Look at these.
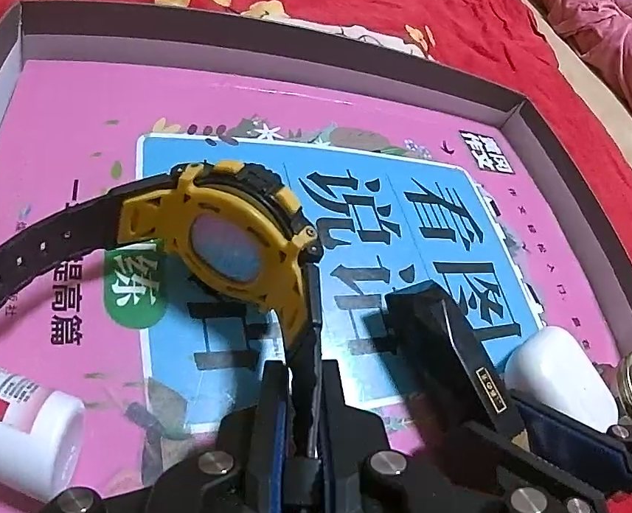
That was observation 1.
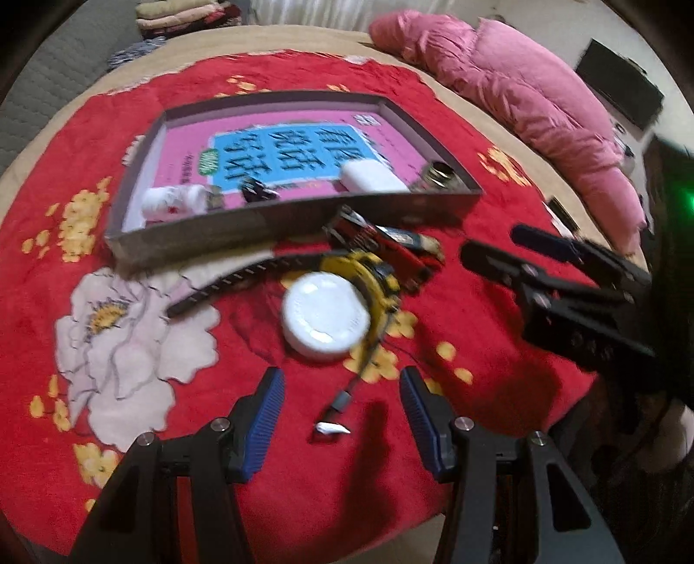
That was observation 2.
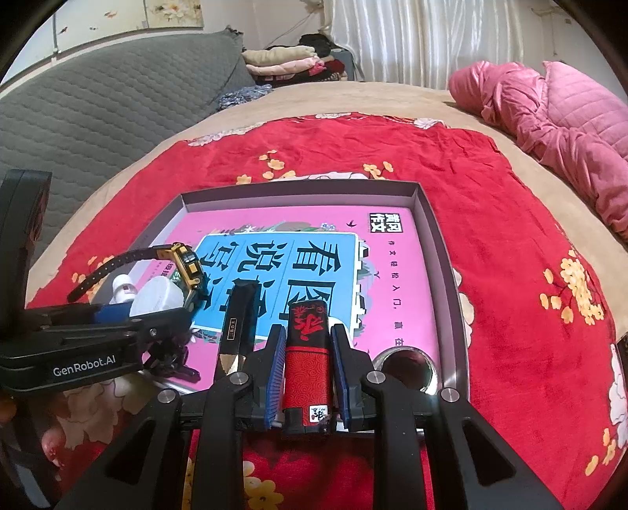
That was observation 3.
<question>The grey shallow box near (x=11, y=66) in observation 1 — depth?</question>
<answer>Maybe 6in.</answer>
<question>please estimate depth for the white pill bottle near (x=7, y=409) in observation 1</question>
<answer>Estimated at 3in.</answer>
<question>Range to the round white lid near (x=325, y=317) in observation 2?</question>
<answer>The camera is 6in from the round white lid near (x=325, y=317) in observation 2.</answer>
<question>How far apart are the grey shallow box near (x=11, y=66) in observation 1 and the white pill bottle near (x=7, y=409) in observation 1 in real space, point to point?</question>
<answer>Just about 6in.</answer>
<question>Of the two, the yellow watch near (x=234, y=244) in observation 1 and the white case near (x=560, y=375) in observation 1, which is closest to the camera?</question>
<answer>The yellow watch is closer to the camera.</answer>
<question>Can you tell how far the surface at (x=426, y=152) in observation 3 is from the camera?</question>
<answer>13in.</answer>
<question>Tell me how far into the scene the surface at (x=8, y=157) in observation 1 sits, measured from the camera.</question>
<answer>Estimated at 5in.</answer>
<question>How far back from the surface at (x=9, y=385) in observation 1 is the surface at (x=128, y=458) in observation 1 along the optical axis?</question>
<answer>1in more distance.</answer>
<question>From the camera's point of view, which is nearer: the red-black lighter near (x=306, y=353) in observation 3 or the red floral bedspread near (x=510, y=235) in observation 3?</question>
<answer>the red-black lighter</answer>
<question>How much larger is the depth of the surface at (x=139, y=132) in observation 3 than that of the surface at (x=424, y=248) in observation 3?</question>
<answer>By about 17in.</answer>
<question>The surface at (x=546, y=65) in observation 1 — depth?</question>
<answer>Looks like 16in.</answer>
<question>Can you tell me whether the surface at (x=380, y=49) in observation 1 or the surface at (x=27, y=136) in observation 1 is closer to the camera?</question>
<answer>The surface at (x=27, y=136) in observation 1 sits closer.</answer>
